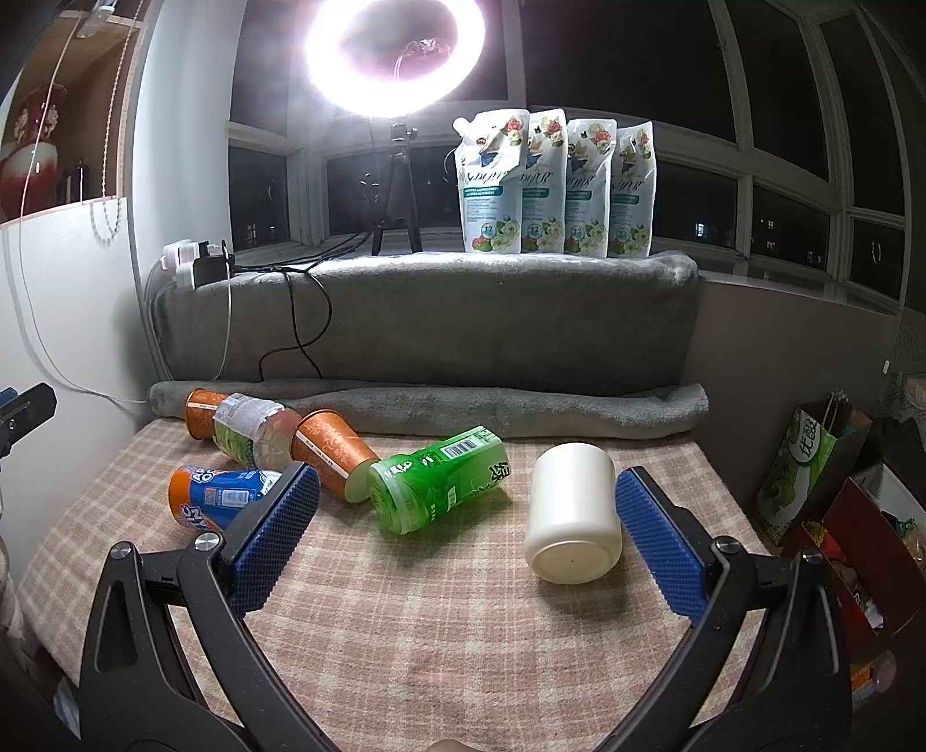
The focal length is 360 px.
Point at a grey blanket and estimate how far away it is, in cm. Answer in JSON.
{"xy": [374, 408], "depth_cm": 41.6}
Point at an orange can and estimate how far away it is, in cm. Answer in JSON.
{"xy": [201, 403], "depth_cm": 36.7}
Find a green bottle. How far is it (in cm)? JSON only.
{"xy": [419, 486], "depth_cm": 26.5}
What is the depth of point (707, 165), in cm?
90.2
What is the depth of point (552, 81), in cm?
86.6
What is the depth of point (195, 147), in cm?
49.0
